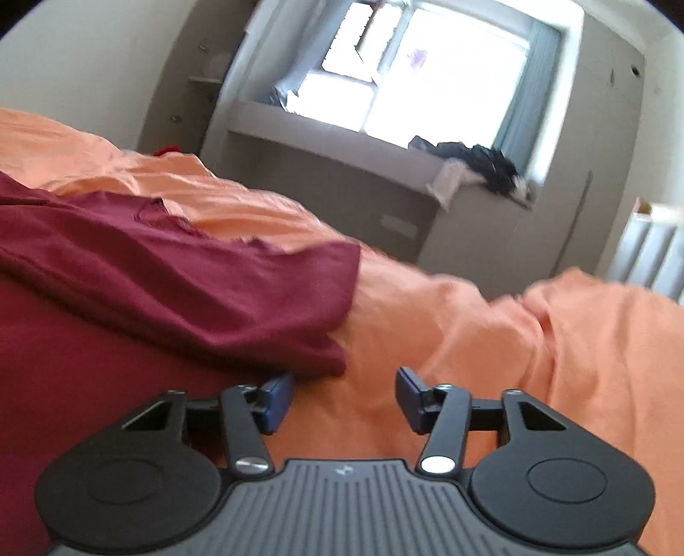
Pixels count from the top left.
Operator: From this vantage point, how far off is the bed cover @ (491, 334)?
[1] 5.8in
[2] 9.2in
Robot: [2] 9.2in
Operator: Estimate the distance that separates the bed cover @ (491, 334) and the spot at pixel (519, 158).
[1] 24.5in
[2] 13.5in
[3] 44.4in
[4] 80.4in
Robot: [4] 80.4in
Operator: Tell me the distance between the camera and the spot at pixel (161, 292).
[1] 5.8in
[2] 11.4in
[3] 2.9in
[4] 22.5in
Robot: [1] 5.8in
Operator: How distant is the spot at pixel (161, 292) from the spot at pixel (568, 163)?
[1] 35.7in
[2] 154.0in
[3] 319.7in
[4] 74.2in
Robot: [4] 74.2in
